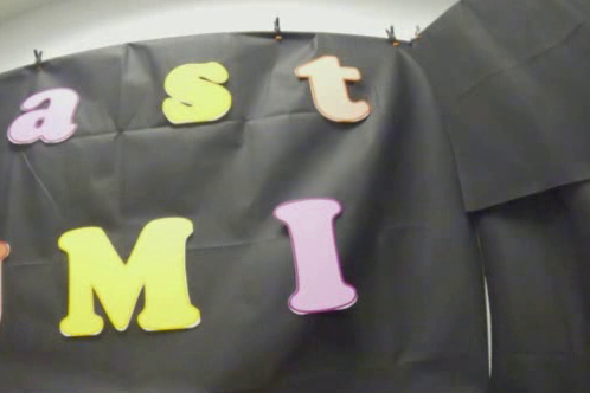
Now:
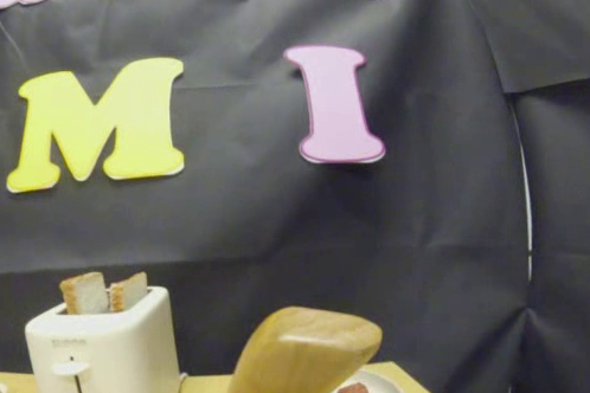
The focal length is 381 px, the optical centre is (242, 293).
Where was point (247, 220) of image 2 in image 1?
[251, 359]
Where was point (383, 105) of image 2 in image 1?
[357, 249]
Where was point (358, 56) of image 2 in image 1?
[335, 205]
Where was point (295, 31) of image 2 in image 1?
[283, 179]
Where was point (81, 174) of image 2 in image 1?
[120, 326]
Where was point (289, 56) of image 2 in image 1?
[277, 214]
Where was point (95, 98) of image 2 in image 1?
[124, 257]
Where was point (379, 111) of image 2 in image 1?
[354, 256]
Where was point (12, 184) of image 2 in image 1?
[64, 329]
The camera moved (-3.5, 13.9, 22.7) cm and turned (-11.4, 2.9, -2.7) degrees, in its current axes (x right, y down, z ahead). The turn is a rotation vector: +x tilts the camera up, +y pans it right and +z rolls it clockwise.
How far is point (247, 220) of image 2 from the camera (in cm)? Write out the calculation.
Match in image 1: (251, 359)
Lens distortion: too large to triangulate
Depth ~ 63.7 cm
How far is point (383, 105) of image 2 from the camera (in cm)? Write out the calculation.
Match in image 1: (357, 249)
Lens distortion: too large to triangulate
Depth ~ 61.2 cm
